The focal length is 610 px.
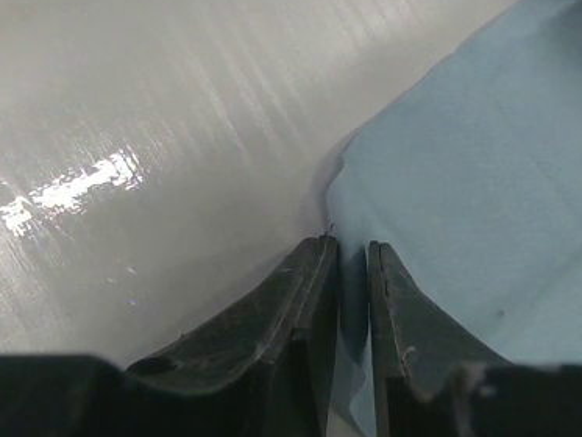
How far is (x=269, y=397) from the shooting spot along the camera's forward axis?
0.068m

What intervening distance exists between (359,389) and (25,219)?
3.48 inches

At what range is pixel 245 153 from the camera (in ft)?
0.499

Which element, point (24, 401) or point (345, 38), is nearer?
point (24, 401)

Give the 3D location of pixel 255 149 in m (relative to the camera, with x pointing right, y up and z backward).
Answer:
(-0.009, 0.017, -0.153)

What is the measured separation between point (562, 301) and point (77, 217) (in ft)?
0.441

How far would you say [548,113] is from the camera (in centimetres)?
17.5

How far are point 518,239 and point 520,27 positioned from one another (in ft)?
0.209

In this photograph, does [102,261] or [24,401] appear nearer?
[24,401]

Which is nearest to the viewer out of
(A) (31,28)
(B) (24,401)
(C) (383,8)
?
(B) (24,401)

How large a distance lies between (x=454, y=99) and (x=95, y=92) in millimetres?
93

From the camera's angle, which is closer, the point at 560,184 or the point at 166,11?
the point at 166,11

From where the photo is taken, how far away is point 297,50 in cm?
15.6

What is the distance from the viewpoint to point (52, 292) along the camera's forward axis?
14.1 cm

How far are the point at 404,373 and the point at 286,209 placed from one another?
87mm

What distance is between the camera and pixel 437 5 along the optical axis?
6.56 inches

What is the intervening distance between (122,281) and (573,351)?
12.9 centimetres

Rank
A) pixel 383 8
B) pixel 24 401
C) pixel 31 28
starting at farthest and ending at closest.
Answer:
pixel 383 8
pixel 31 28
pixel 24 401

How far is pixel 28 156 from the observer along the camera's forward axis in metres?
0.140

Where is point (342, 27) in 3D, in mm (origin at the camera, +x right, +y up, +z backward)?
(14, 51, -159)

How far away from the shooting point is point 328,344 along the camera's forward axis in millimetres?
137

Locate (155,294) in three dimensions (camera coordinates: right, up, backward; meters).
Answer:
(-0.031, -0.017, -0.146)

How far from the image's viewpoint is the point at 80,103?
143 mm
